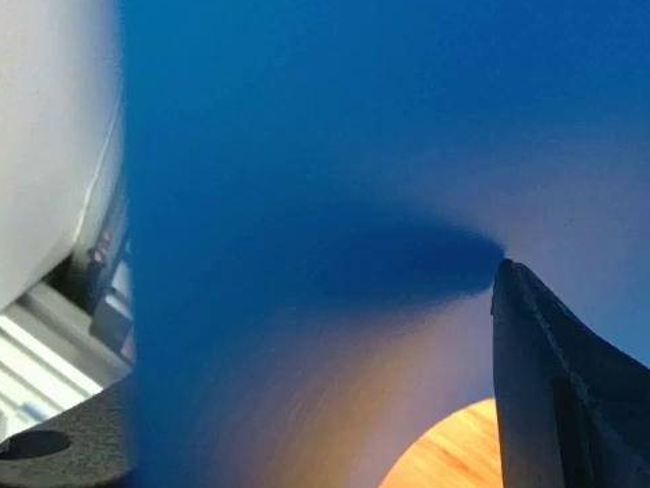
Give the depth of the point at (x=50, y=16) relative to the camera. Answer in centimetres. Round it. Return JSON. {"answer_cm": 29}
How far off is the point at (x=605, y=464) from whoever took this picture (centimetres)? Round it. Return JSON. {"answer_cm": 7}
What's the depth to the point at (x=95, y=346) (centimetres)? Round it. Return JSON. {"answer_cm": 46}
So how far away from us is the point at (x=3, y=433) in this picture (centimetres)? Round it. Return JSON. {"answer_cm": 53}
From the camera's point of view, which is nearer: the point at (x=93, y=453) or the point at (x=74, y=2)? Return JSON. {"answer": "point at (x=93, y=453)"}
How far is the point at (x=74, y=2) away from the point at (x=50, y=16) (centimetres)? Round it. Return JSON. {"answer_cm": 1}
